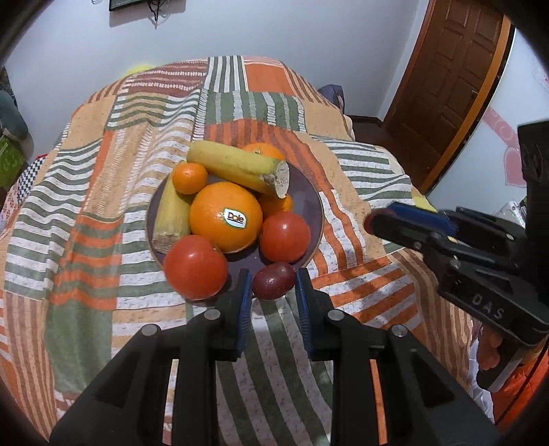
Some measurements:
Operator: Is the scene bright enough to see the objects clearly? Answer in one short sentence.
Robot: Yes, the scene is well lit and the objects are easy to see.
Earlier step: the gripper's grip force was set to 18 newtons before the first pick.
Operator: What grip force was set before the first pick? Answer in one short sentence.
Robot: The grip force was set to 18 newtons.
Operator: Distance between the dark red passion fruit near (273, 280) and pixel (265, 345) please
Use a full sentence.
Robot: The straight-line distance between the dark red passion fruit near (273, 280) and pixel (265, 345) is 63 millimeters.
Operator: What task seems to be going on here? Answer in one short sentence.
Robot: Hand-held grippers seem to be moving fruit to or from a dark plate.
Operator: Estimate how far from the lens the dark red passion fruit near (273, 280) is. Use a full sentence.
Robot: The range from the camera to the dark red passion fruit near (273, 280) is 129 millimeters.
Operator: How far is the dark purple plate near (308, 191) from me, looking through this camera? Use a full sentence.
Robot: The distance between the lens and the dark purple plate near (308, 191) is 244 millimeters.
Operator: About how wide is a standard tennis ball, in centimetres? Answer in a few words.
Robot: About 6.7 centimetres
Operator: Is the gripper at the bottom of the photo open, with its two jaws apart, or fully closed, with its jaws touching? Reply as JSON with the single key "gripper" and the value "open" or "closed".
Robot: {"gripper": "open"}
